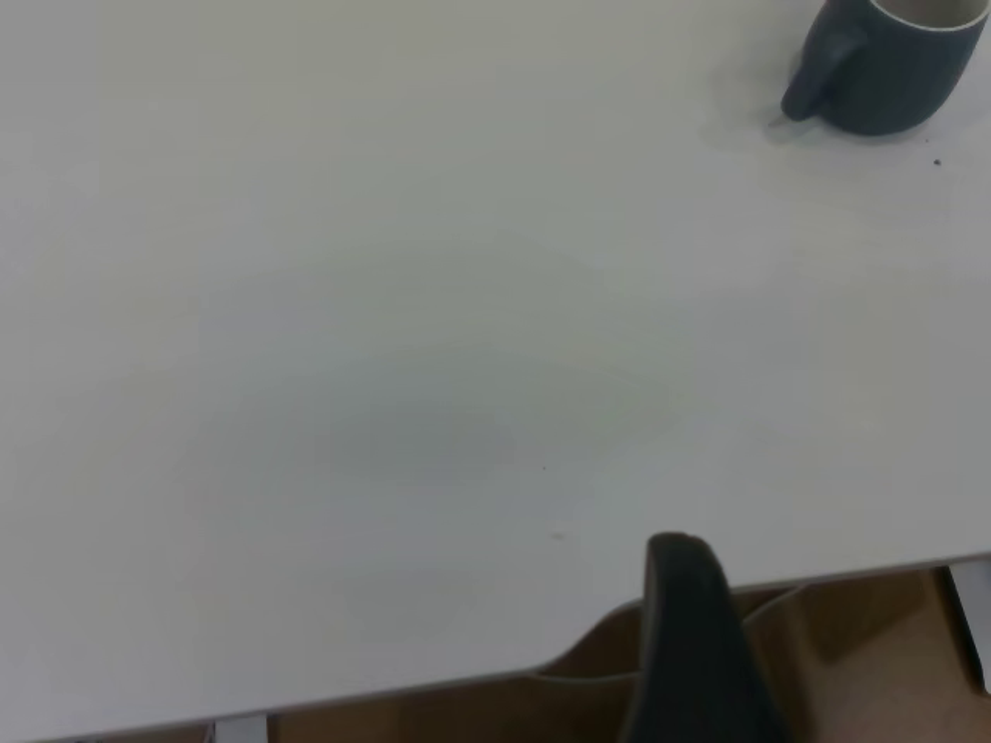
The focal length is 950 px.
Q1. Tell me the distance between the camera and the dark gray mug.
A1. 556 mm.

